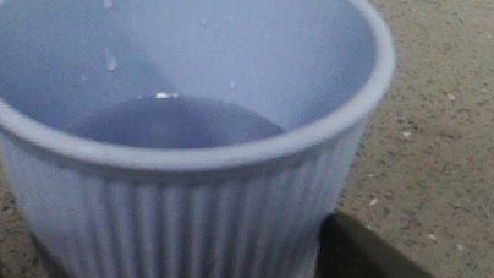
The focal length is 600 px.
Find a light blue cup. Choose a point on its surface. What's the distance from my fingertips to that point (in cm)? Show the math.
Where the fingertips would meet: pixel (167, 260), depth ≈ 11.7 cm
Light blue cup: pixel (179, 251), depth ≈ 9.3 cm
Ahead = object depth − fingertip depth = 9.3 − 11.7 = -2.4 cm
Right of the fingertips ≈ 0.2 cm
Down from the fingertips ≈ -0.8 cm
Total distance = √(ahead² + right² + down²) = √((-2.4)² + 0.2² + (-0.8)²) = 2.5 cm
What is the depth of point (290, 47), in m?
0.135
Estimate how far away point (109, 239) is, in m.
0.093
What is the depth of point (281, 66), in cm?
13.7
